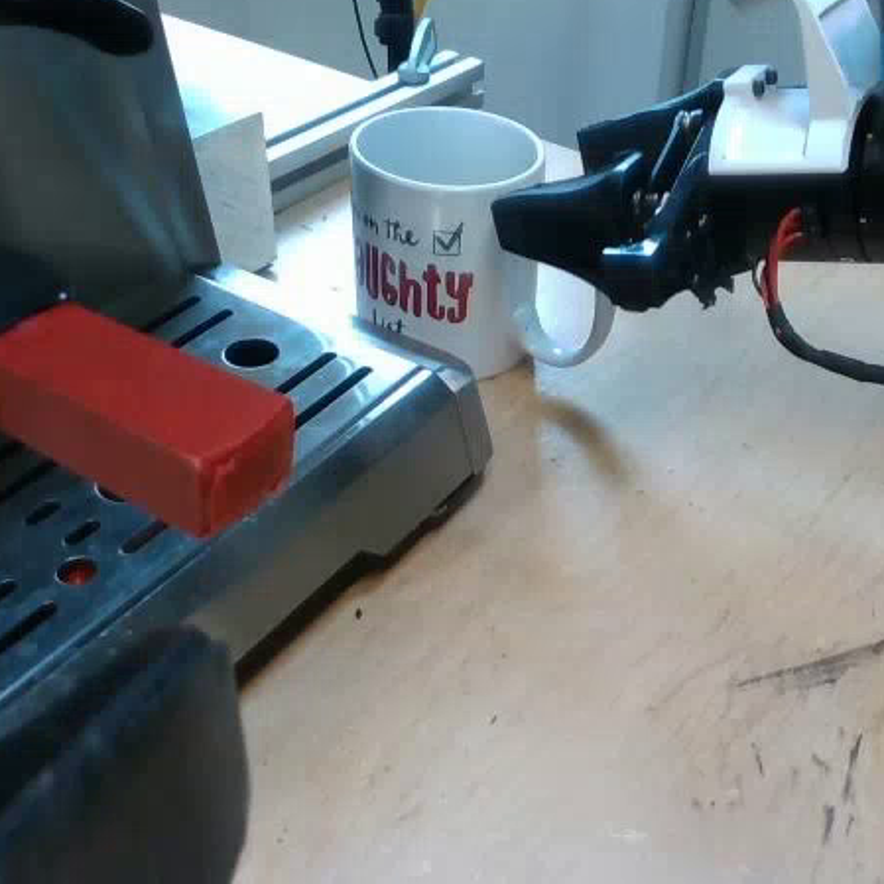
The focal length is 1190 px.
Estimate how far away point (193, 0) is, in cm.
160.3
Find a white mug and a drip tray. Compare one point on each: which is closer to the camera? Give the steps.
White mug: at (438, 282), depth ≈ 49.4 cm
Drip tray: at (69, 569), depth ≈ 34.4 cm
Compare the depths: 34.4 < 49.4
Answer: drip tray
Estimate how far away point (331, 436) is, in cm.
39.6
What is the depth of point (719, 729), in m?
0.386
